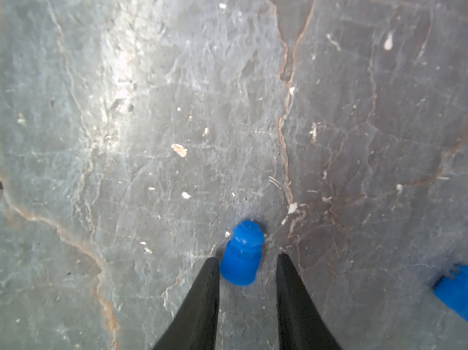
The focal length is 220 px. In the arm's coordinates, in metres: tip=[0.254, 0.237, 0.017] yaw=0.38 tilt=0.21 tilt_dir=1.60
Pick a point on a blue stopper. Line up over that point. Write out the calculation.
Blue stopper: at (239, 264)
Going straight down, the gripper lands at: (245, 274)
Gap right in the image ≈ -0.003 m
Gap up in the image ≈ 0.006 m
Image right, in the arm's axes = (cos(yaw), sin(yaw)) = (cos(0.38), sin(0.38)) = (0.929, 0.371)
Image up, in the arm's axes = (-sin(yaw), cos(yaw)) = (-0.371, 0.929)
Move = gap right × image right + gap up × image up = -0.003 × (0.929, 0.371) + 0.006 × (-0.371, 0.929) = (-0.005, 0.004) m
Target = tip + move = (0.254, 0.237) + (-0.005, 0.004) = (0.249, 0.241) m
Length of the move = √((-0.005)² + 0.004²) = 0.006 m
Lined up before the move (within 0.02 m)? 0.006 < 0.02, so yes
